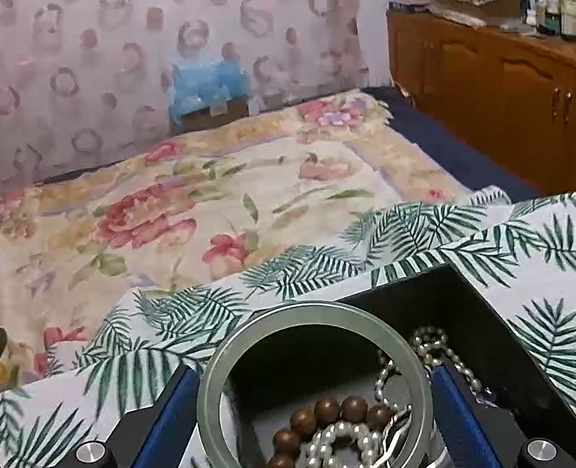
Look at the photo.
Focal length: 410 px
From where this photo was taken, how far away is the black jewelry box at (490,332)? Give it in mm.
177 mm
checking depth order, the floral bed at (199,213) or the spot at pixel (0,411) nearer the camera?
the spot at pixel (0,411)
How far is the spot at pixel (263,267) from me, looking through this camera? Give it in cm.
73 cm
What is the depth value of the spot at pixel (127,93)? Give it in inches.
68 in
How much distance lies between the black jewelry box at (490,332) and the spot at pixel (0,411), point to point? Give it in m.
0.33 m
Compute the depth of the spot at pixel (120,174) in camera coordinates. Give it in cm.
117 cm
